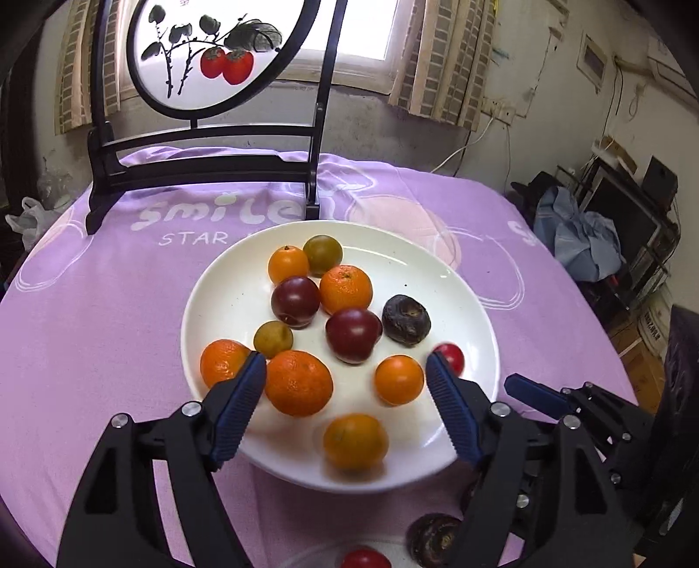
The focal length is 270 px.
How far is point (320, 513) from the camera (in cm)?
12.5
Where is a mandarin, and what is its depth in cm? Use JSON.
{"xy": [298, 382], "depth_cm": 14.9}
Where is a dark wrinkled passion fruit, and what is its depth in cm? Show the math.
Location: (406, 320)
Opposite edges: (383, 306), (427, 335)
Size in pixels = √((427 − 383)² + (335 − 306)²) = 53 px
Physical size ≈ 4.4 cm
Distance from the camera = focal length × physical size ÷ size in pixels = 270 × 4.4 ÷ 53 = 22.4 cm
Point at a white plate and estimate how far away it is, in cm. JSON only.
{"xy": [227, 302], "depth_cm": 21.2}
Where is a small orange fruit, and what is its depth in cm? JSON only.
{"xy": [399, 379], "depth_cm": 16.6}
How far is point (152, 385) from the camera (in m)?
0.157
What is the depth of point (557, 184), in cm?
79.5
